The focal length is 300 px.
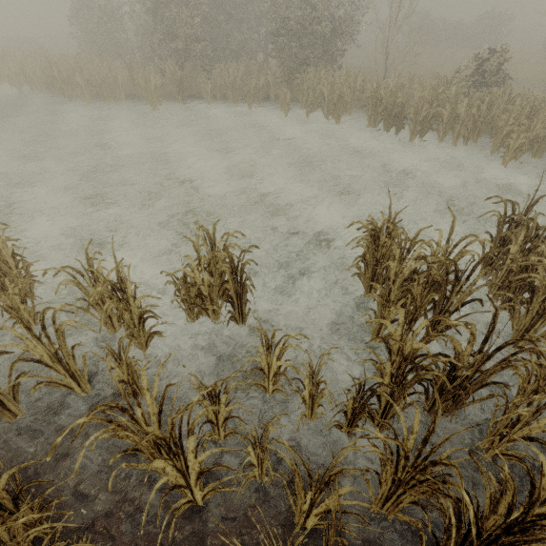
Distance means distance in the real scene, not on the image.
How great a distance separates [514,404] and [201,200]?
8079mm

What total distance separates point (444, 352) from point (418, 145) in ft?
32.5

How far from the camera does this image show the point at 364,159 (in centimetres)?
1107

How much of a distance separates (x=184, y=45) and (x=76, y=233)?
14358 mm

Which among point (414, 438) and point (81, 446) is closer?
point (414, 438)

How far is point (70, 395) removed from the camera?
14.3ft

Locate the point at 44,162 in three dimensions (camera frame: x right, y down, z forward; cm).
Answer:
(-838, -405, 1105)

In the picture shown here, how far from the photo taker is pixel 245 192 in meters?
9.22

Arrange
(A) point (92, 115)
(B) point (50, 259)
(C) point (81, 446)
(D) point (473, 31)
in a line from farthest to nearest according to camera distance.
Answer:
(D) point (473, 31)
(A) point (92, 115)
(B) point (50, 259)
(C) point (81, 446)

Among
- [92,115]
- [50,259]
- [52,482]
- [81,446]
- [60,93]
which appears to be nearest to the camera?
[52,482]

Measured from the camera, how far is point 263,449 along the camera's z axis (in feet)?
9.77

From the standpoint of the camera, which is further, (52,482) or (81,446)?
(81,446)

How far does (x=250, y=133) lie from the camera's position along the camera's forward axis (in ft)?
43.9

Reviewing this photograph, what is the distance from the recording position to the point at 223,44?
62.3 ft

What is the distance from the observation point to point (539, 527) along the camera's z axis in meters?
2.11

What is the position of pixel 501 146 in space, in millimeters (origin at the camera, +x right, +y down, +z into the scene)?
(7947, -4404, 10698)

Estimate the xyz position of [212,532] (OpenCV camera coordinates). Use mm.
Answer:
(-638, 2714, 3189)

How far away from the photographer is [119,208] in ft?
28.1

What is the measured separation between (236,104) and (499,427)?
18.1m

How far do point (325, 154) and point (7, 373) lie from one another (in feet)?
35.8

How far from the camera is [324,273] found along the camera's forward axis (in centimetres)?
642

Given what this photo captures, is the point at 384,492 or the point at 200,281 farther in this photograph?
the point at 200,281
